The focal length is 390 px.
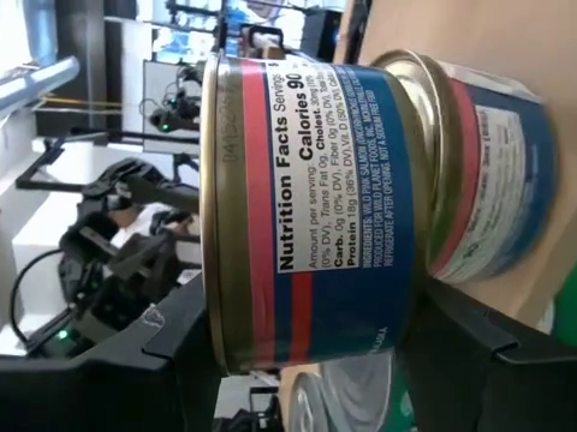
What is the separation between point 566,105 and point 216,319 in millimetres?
117

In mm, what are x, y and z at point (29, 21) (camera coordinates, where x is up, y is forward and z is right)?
(1667, 3231, -2212)

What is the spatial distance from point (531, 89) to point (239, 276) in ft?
0.385

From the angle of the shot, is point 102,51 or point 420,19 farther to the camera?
point 102,51

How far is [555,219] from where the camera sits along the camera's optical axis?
0.118 m

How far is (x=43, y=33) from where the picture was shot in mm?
3368

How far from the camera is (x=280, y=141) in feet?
0.247

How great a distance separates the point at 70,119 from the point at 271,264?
435.1 cm

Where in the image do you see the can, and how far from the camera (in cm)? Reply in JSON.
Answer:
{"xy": [297, 209], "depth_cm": 7.3}

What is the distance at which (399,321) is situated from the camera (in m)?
0.085

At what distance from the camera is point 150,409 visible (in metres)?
0.050

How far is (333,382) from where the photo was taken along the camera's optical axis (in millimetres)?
199

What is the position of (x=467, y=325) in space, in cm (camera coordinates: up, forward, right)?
(-1.9, 7.0, 3.1)

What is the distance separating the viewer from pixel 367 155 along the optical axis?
78mm

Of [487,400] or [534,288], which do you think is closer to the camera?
[487,400]

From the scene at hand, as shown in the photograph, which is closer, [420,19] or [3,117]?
[420,19]

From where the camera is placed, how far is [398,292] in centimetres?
8.1

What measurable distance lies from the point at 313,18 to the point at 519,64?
2.280 metres
